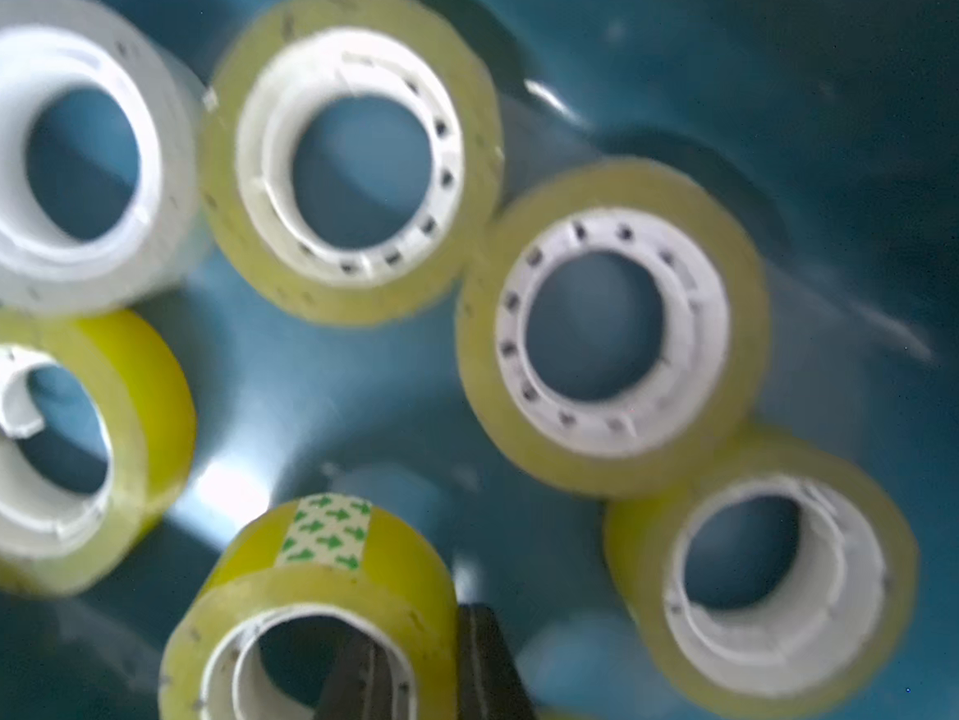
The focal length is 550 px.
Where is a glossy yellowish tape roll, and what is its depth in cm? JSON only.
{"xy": [776, 661], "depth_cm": 9.5}
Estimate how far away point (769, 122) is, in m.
0.09
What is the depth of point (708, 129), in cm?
9.4
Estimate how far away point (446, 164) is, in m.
0.09
